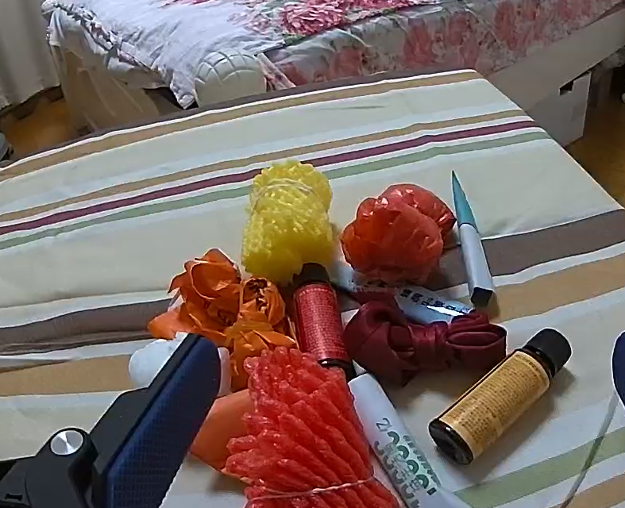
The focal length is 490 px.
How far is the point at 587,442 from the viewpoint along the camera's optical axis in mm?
171

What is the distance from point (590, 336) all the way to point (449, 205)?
127mm

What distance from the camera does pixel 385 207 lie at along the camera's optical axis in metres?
0.229

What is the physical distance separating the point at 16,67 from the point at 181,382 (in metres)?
2.975

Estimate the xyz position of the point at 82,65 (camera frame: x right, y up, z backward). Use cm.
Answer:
(-90.7, 66.7, -160.2)

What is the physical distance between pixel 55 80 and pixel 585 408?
302.9 centimetres

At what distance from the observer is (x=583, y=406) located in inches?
7.22

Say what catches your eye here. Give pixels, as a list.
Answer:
- red foam net [314, 472]

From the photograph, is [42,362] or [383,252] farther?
[42,362]

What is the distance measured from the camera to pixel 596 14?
114.8 cm

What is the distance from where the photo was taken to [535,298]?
0.233 m

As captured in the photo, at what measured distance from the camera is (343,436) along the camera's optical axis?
0.492 ft

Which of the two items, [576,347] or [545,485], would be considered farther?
[576,347]

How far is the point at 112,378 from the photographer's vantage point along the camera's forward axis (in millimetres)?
245

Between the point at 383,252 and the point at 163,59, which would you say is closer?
the point at 383,252

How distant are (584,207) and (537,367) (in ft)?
0.475

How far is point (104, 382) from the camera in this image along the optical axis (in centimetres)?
24.2

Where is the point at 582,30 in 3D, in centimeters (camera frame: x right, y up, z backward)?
(76.8, 65.1, -115.0)
